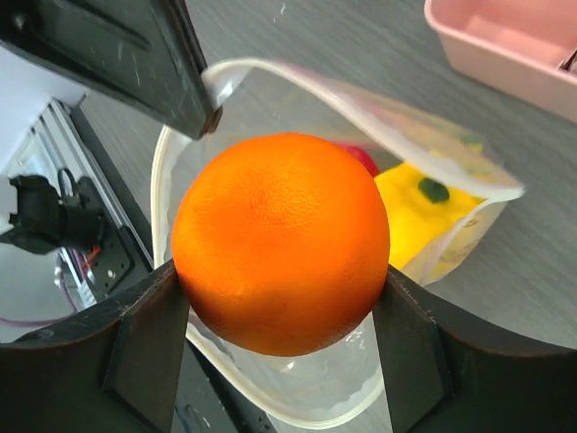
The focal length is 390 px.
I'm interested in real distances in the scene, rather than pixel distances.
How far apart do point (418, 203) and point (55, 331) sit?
207mm

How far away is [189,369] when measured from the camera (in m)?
0.463

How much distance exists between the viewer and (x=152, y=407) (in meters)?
0.095

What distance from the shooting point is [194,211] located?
0.116m

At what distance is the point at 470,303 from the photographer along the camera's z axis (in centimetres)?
33.3

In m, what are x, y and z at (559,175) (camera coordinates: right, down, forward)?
(0.227, -0.035, 0.319)

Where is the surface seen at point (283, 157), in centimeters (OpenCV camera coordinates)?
(-0.2, -1.8, 11.9)

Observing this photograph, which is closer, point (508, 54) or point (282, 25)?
point (508, 54)

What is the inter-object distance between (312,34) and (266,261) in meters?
0.427

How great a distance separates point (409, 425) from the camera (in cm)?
9.6

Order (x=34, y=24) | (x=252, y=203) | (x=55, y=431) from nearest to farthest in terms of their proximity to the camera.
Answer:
(x=55, y=431), (x=252, y=203), (x=34, y=24)

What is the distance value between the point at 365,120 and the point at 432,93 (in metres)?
0.296

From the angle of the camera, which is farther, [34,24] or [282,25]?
[282,25]

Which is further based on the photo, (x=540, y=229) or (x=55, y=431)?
(x=540, y=229)

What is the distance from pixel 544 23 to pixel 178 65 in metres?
0.327

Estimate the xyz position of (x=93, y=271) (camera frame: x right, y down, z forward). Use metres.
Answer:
(-0.288, 0.081, 0.566)

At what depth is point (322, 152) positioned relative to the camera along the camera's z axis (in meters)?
0.122

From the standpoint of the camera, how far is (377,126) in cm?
12.7

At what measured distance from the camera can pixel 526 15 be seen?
1.064ft

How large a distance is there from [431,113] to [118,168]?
45.7 cm

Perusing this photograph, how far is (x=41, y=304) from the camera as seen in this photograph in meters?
0.626

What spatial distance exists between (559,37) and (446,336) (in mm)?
360

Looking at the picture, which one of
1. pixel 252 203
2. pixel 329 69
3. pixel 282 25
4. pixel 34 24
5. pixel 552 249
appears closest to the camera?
pixel 252 203
